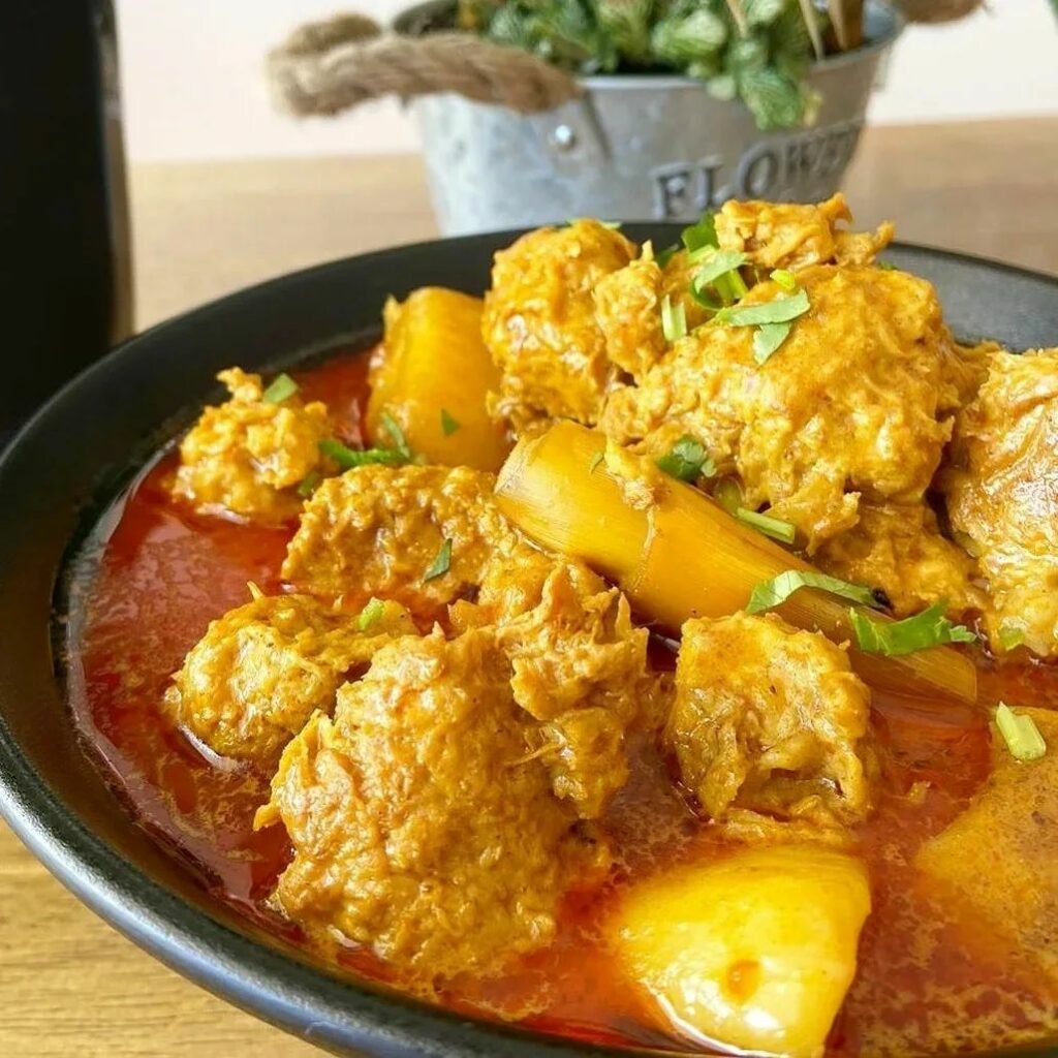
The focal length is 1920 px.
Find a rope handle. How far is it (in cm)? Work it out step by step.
Pixel: (405, 69)
Opposite edges: (268, 60), (579, 86)
Span in pixels = √((579 − 268)² + (86 − 60)²) = 312 px
Actual span ≈ 6.8 cm
Distance = focal length × actual span / span in pixels = 1920 × 6.8 / 312 = 41.8 cm
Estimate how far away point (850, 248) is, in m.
0.327
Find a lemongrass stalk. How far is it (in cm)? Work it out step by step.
Pixel: (682, 553)
Opposite edges: (504, 464), (974, 696)
Span in pixels = √((974 − 504)² + (696 − 464)²) = 524 px
Actual span ≈ 8.5 cm
Distance = focal length × actual span / span in pixels = 1920 × 8.5 / 524 = 31.1 cm
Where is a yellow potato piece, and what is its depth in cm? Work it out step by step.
Pixel: (436, 380)
Opposite edges: (419, 289), (455, 465)
Span in pixels = √((455 − 419)² + (465 − 289)²) = 180 px
Actual span ≈ 3.4 cm
Distance = focal length × actual span / span in pixels = 1920 × 3.4 / 180 = 36.3 cm
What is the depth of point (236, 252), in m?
0.546
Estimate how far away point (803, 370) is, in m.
0.309
